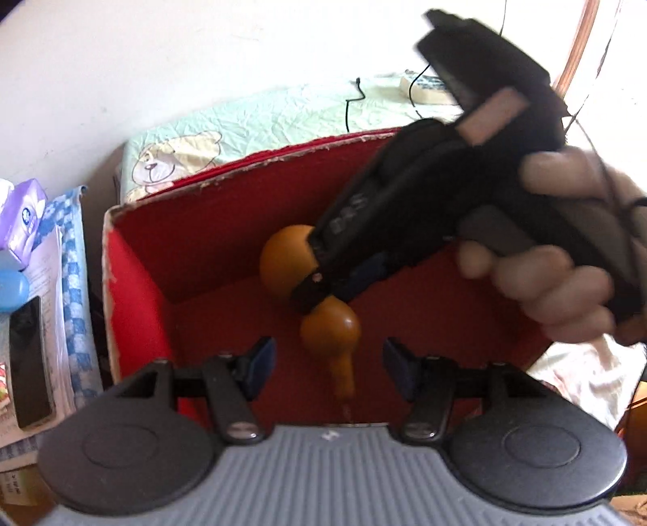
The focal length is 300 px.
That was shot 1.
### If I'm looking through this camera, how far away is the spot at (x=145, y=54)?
Approximately 0.315 m.

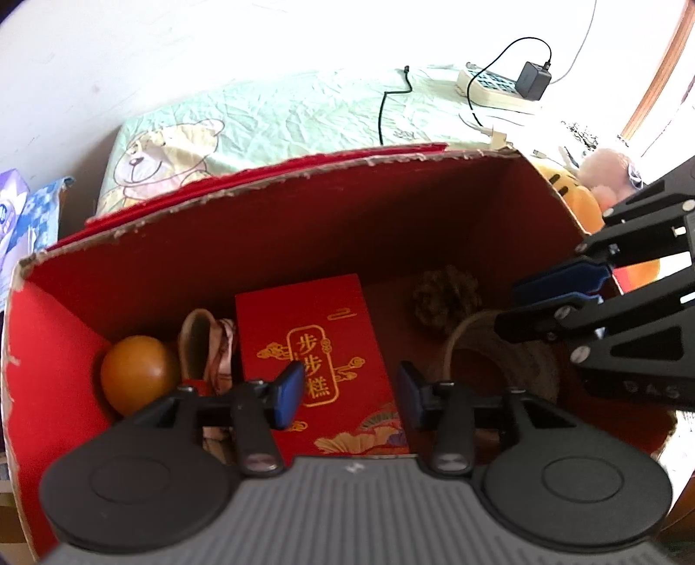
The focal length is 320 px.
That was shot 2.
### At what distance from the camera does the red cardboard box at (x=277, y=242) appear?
Approximately 0.167 m.

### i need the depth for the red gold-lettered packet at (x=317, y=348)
Approximately 0.183 m.

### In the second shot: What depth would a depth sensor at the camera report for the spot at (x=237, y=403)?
Approximately 0.087 m.

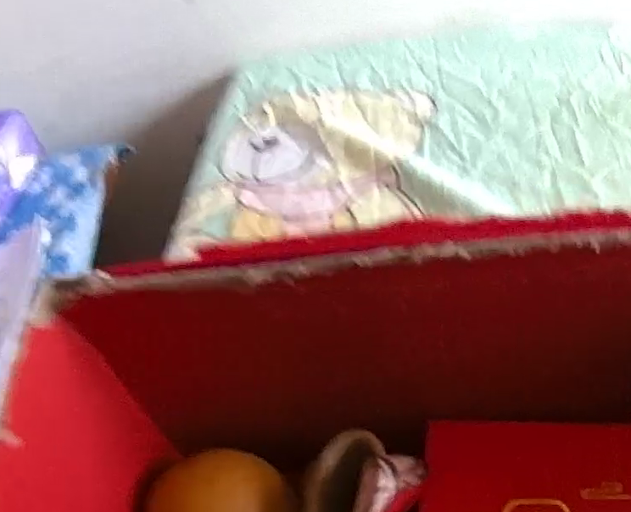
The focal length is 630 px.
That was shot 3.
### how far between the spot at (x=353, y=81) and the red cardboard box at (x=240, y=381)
Approximately 0.344 m.

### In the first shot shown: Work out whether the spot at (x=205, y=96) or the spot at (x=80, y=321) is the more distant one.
The spot at (x=205, y=96).

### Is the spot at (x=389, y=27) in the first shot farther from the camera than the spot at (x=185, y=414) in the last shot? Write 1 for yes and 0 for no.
1

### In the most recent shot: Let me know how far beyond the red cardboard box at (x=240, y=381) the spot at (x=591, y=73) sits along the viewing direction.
Approximately 0.245 m.

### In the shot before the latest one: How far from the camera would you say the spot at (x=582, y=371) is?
Approximately 0.085 m.

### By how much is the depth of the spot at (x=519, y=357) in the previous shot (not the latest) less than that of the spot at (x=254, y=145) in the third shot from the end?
0.194 m.

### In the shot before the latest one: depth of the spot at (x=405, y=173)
Approximately 0.157 m.

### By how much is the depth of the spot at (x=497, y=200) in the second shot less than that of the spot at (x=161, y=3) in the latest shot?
0.326 m.

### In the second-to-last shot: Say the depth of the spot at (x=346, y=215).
Approximately 0.169 m.

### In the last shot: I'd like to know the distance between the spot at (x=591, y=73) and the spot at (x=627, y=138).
Approximately 0.093 m.

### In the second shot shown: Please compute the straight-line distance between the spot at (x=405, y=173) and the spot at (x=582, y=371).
Approximately 0.123 m.

